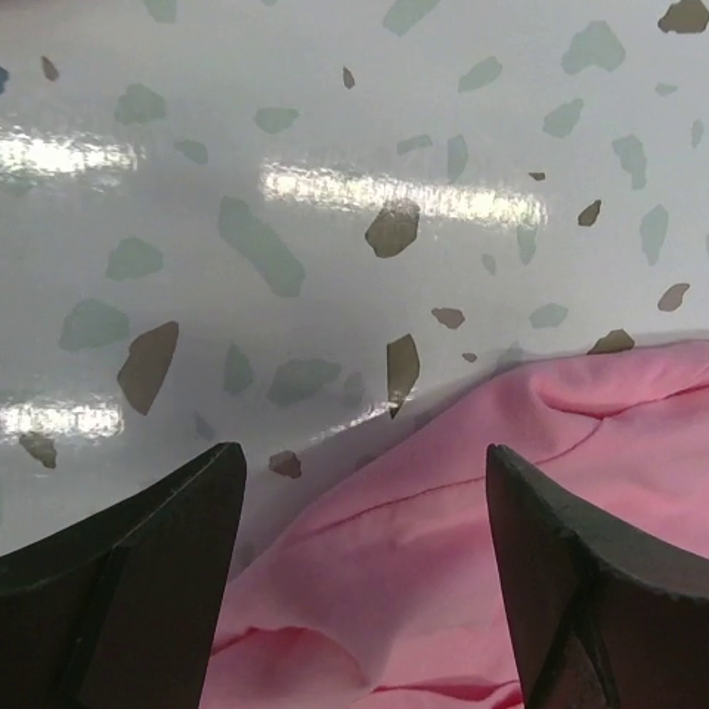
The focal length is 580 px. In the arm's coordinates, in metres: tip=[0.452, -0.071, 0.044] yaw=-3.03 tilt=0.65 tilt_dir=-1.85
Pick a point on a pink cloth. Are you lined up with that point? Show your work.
Pink cloth: pixel (371, 609)
Where the gripper would land if lowered vertically: (337, 412)
Offset right in the image: about 0.002 m
Offset up in the image: about -0.050 m
Image right, in the arm's axes = (cos(yaw), sin(yaw)) = (cos(-3.03), sin(-3.03)) = (-0.994, -0.111)
Image up, in the arm's axes = (-sin(yaw), cos(yaw)) = (0.111, -0.994)
Move = offset right * image right + offset up * image up = 0.002 * (-0.994, -0.111) + (-0.050) * (0.111, -0.994) = (-0.008, 0.049) m
Target = tip + move = (0.452, -0.071) + (-0.008, 0.049) = (0.444, -0.022) m
Distance to move = sqrt((-0.008)^2 + 0.049^2) = 0.050 m
Lined up (within 0.02 m)? 0.050 >= 0.02, so no
